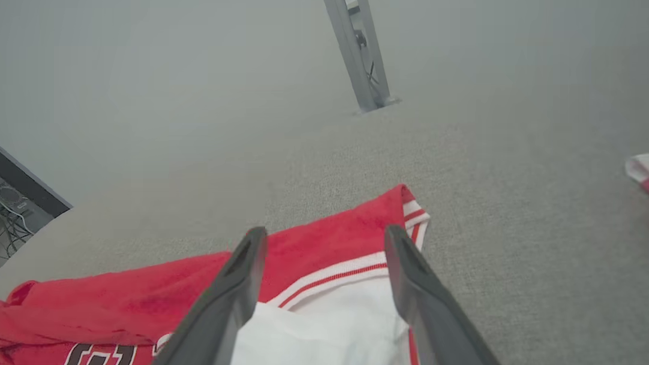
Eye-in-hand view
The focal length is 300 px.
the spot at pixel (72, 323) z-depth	9in
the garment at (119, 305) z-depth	9in
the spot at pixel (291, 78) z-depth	26in
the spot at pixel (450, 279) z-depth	7in
